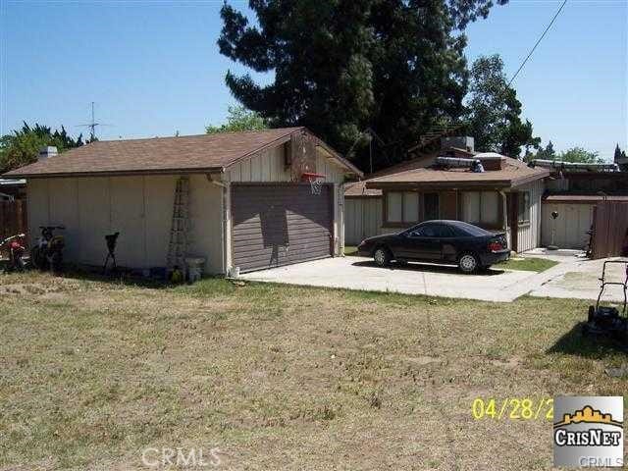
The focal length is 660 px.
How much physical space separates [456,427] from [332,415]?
3.82 ft

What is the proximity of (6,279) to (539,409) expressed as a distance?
13.2 m

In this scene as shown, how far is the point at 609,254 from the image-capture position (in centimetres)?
2034

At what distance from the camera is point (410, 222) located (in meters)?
22.4

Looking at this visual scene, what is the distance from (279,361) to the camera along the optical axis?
8305 mm

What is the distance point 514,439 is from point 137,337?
5.88 metres

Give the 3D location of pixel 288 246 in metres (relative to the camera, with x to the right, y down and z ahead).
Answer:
(-0.68, 0.31, 17.92)

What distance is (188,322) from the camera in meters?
10.8

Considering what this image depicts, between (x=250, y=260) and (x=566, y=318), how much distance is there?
26.5 feet

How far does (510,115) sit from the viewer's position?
1630 inches

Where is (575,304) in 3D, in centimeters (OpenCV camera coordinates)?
(476, 126, 1195)

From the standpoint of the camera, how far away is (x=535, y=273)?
54.3 feet

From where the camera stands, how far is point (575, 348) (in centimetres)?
857

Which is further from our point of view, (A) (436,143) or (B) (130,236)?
(A) (436,143)

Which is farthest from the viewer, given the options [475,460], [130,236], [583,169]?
[583,169]

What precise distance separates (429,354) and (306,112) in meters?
21.6

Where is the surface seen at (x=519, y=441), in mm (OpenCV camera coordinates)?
(1758, 1758, 5617)

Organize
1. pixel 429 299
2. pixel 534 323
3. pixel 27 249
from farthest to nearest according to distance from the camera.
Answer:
pixel 27 249 → pixel 429 299 → pixel 534 323

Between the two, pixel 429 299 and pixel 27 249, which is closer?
pixel 429 299

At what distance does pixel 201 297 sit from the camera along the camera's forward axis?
13.3 m

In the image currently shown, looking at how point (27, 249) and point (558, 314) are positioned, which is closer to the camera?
point (558, 314)

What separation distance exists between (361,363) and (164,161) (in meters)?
9.62

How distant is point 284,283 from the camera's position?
14875 mm
